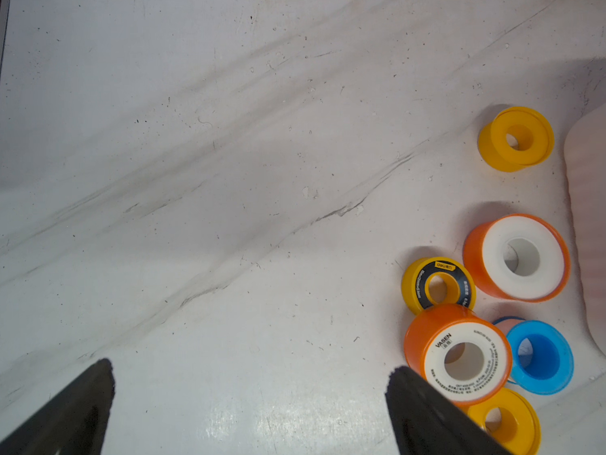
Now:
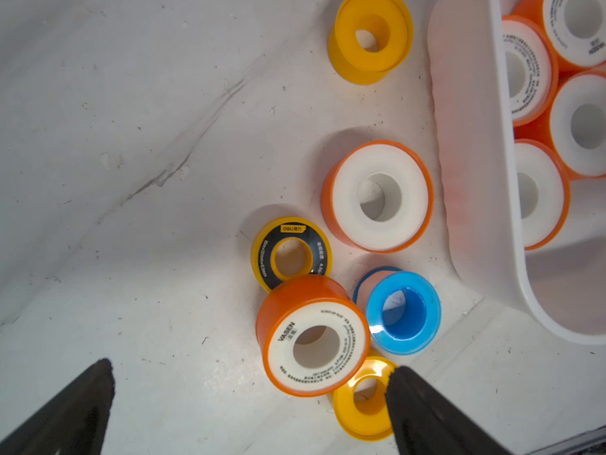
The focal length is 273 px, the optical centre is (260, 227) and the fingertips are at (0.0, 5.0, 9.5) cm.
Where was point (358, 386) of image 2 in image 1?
[489, 415]
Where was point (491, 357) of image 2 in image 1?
out of view
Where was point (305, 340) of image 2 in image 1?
[448, 356]
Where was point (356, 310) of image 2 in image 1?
[503, 338]
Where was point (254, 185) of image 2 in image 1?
[410, 228]
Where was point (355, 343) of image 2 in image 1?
[497, 367]
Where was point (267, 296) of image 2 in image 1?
[418, 314]
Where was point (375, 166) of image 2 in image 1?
[518, 232]
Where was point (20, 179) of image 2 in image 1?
[248, 193]
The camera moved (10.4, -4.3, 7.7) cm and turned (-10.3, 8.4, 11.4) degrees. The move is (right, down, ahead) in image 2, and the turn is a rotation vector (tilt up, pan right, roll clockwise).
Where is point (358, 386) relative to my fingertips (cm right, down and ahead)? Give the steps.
Same point in image 1: (489, 415)
Lens distortion: small
Without the rotation = (489, 415) rotated by (10.3, -8.4, -11.4) degrees = (435, 301)
Disparity in y = 301 - 386 = -85 px
Pixels from centre = 301 - 227 = 74 px
Depth = (focal length * move down - pixels from centre * move ahead) / disparity = (273 * (-4.3) - 74 * 7.7) / (-85) = (-1173.9 - 569.8) / (-85) = -1743.7 / (-85) = 20.5 cm
Right of the camera ~ 7.4 cm
Down from the camera ~ 11.2 cm
Offset = (right, down, depth) - fingertips = (7.4, 11.2, 20.5) - (0.0, 5.0, 9.5) = (7.4, 6.2, 11.0) cm
Between the fingers? no
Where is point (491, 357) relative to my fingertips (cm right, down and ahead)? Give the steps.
Same point in image 1: out of view, so can't triangulate
Estimated depth ~ 21.7 cm
Right of the camera ~ 18.5 cm
Down from the camera ~ 9.7 cm
Offset = (right, down, depth) - fingertips = (18.5, 9.7, 21.7) - (0.0, 5.0, 9.5) = (18.5, 4.7, 12.2) cm
Between the fingers? no
